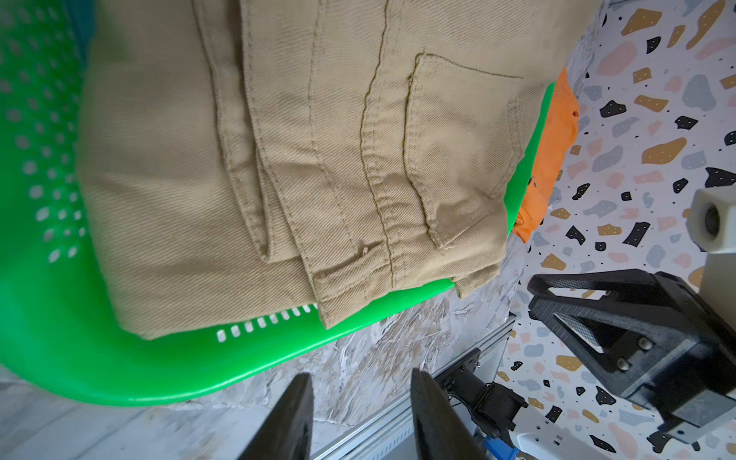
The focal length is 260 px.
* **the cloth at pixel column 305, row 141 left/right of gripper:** left
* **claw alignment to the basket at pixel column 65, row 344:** left 105 mm, up 15 mm
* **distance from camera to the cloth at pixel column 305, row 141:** 141 mm
